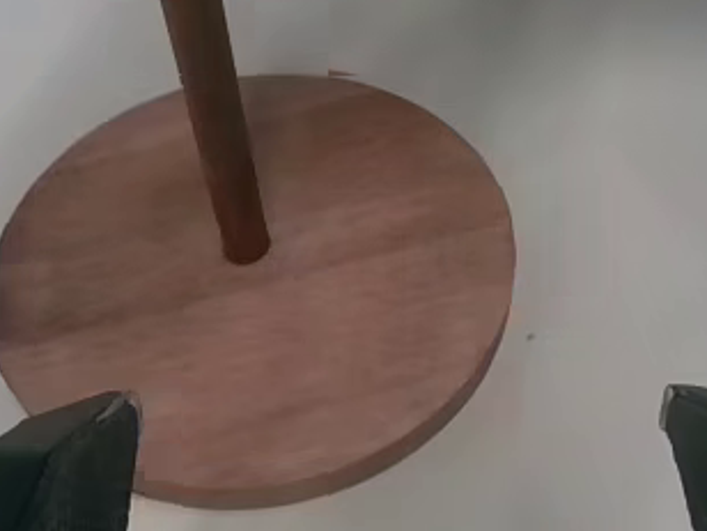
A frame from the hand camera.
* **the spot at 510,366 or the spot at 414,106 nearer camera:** spot at 510,366
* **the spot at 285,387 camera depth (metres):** 0.212
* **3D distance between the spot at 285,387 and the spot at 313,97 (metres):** 0.099
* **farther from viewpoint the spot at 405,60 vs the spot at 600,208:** spot at 405,60
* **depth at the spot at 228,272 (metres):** 0.235
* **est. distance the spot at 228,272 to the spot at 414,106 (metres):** 0.076
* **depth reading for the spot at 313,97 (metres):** 0.273
